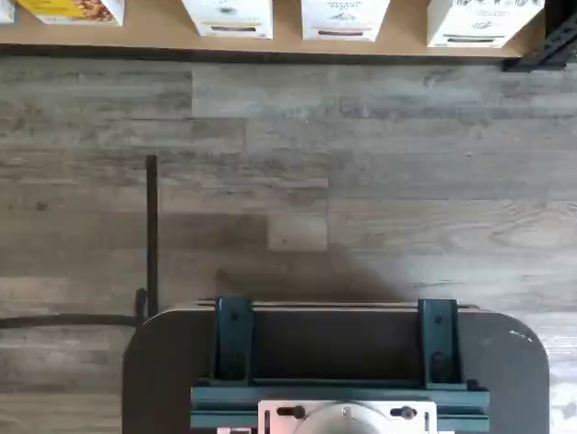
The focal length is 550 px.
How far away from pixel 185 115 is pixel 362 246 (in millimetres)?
393

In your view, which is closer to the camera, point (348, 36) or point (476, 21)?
point (476, 21)

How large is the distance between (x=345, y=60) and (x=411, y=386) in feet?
1.947

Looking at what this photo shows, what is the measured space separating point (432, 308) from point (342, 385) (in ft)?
0.452

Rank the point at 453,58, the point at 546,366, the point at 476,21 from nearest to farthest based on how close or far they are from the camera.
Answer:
1. the point at 546,366
2. the point at 476,21
3. the point at 453,58

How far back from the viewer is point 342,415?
56.6 centimetres

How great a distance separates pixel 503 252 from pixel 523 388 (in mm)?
373

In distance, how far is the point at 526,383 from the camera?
0.646 m

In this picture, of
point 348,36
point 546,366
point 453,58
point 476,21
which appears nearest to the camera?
point 546,366

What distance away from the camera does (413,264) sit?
98.0 cm

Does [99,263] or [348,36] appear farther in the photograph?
[99,263]

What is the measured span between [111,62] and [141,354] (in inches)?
22.90

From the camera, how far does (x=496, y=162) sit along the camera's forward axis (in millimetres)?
982

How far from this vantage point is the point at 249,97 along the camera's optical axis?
39.39 inches

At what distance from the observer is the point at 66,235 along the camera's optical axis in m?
1.008

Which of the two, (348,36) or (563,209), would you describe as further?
(563,209)

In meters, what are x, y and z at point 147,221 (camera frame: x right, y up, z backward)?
(-0.254, -0.008, -1.003)

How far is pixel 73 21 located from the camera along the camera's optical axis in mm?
922

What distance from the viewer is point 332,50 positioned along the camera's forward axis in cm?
92.8

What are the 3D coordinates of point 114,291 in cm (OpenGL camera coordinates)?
(-31.2, -13.3, -100.2)

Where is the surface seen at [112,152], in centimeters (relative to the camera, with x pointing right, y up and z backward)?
(-31.5, 11.5, -100.8)

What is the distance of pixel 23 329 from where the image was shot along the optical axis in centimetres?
100.6

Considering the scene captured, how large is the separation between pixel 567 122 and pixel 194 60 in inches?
26.19
